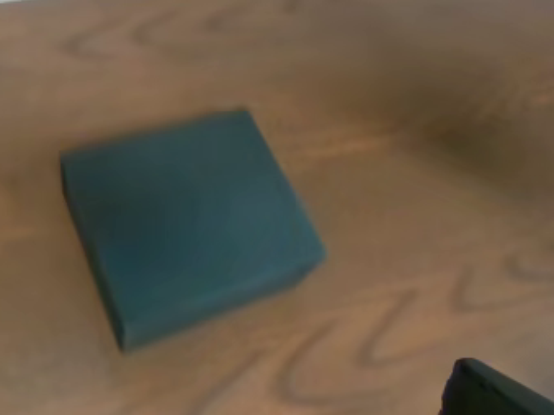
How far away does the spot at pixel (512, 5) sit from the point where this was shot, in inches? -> 37.2 inches.
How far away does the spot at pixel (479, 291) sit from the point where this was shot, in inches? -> 25.6 inches.
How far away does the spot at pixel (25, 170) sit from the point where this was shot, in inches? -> 21.3 inches.
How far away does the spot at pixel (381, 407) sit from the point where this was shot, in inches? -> 21.6 inches.
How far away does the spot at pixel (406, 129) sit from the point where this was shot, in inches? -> 29.0 inches.
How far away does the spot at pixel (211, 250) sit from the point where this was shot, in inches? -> 18.8 inches.
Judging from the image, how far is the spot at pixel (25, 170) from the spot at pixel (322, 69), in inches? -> 16.5 inches.
